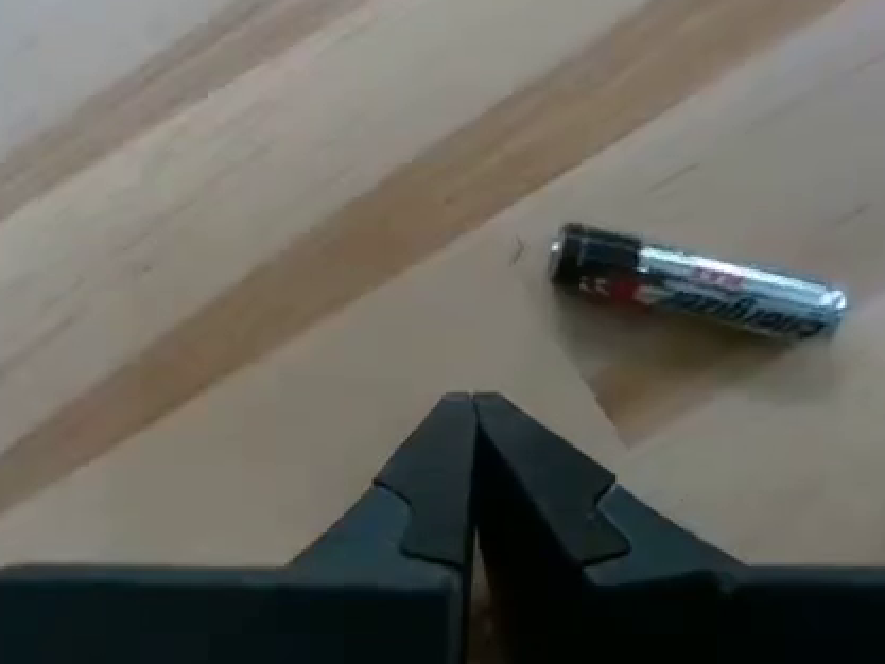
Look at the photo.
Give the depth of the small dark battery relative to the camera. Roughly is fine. 4 in.
